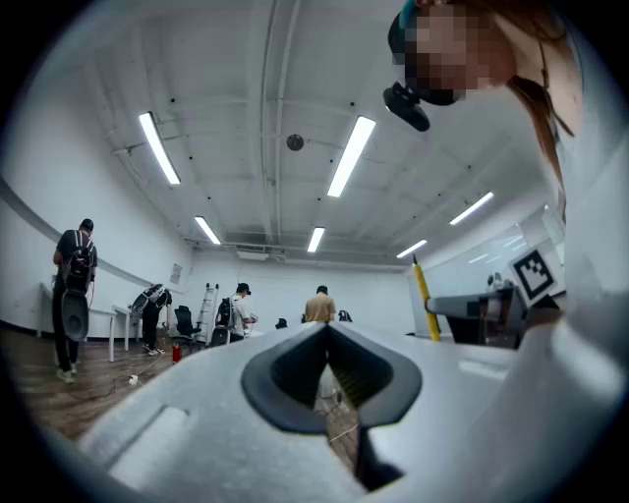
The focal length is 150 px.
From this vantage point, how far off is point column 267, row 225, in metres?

3.384 m

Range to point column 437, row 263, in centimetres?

396.8 cm

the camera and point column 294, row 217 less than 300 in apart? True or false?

true

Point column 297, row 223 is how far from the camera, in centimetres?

384.1 cm

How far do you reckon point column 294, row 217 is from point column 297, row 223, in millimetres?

264 mm

